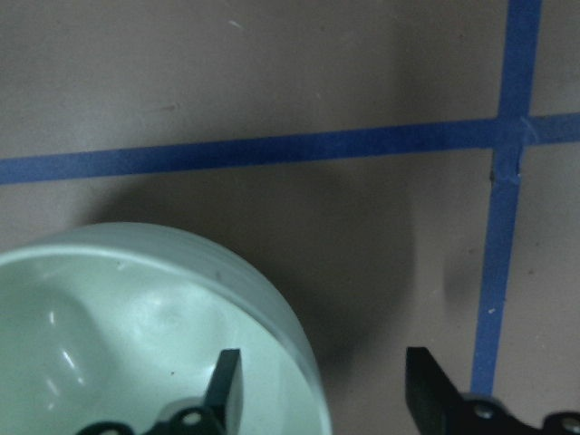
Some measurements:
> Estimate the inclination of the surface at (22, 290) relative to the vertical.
~26 deg
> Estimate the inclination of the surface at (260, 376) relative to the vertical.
~54 deg
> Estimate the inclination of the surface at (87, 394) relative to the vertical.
~40 deg
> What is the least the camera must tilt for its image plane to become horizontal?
~25 deg
